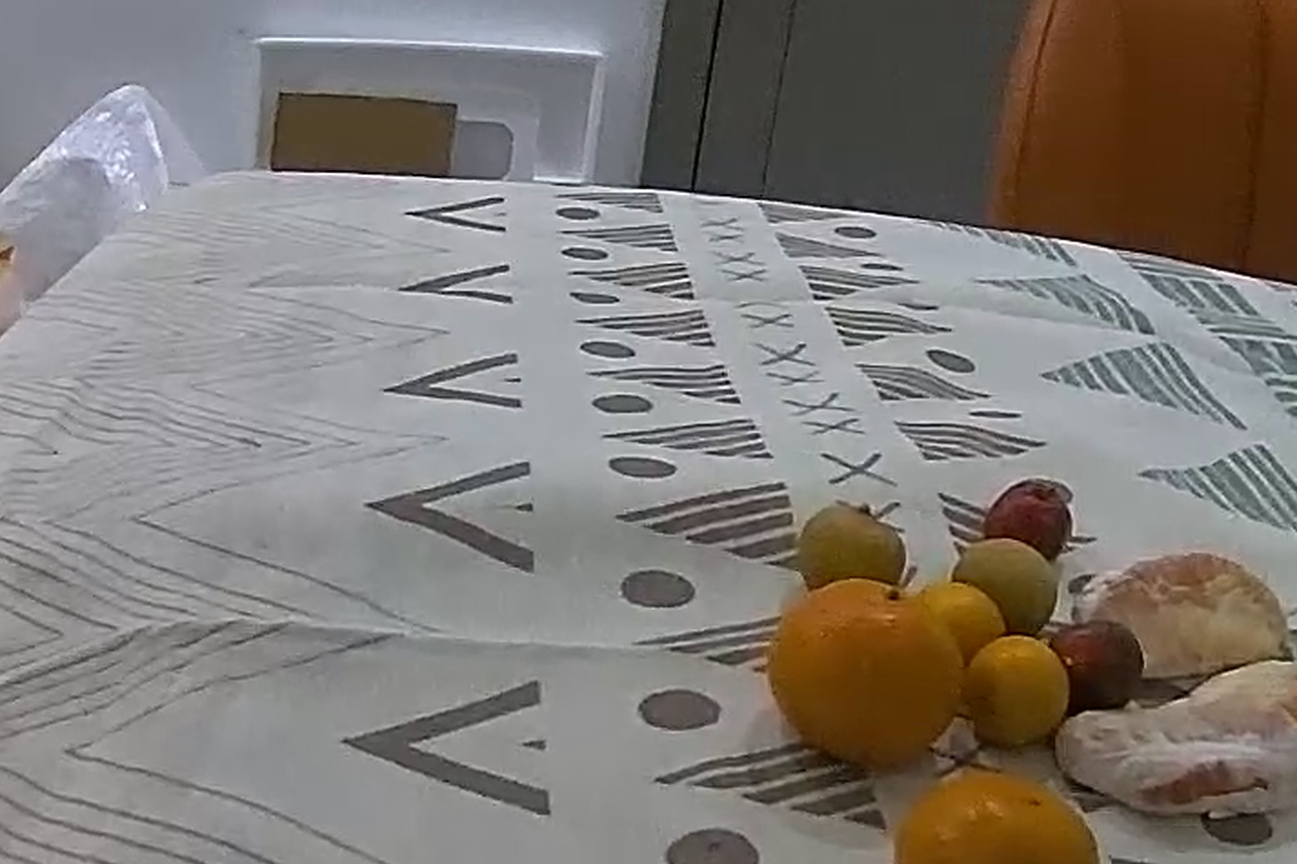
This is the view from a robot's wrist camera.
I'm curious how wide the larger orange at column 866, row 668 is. Looks like 4.3 centimetres.
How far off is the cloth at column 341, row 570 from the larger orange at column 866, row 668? Best guess: 13.4 centimetres.
